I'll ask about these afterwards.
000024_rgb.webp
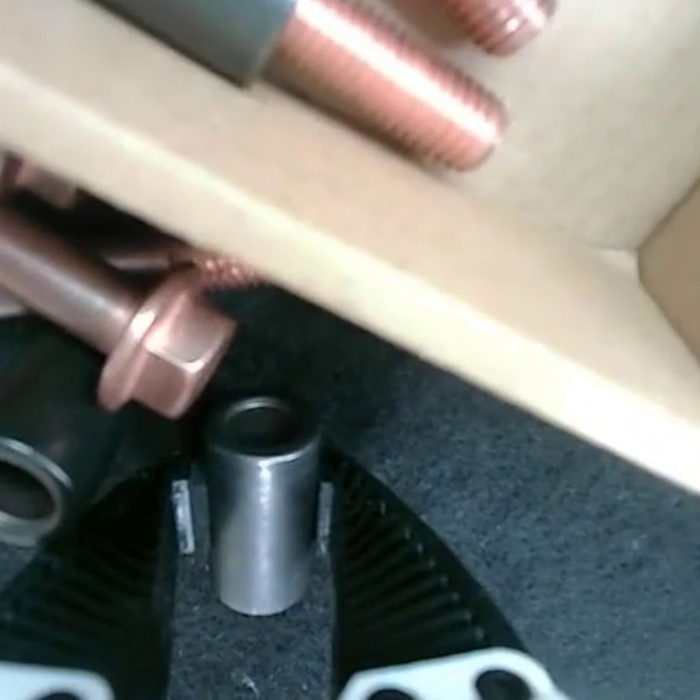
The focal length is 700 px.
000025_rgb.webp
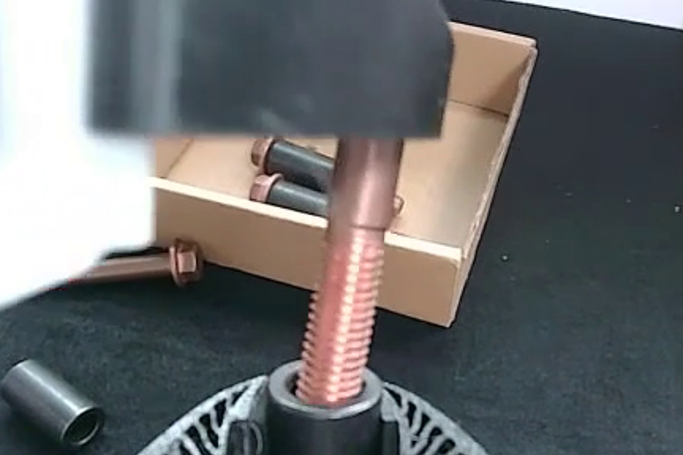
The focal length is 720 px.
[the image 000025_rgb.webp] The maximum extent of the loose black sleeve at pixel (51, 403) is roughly 3.8 centimetres.
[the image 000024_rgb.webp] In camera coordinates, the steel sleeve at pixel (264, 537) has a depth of 12.1 centimetres.
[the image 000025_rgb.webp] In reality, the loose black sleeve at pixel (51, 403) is 1.8 centimetres wide.
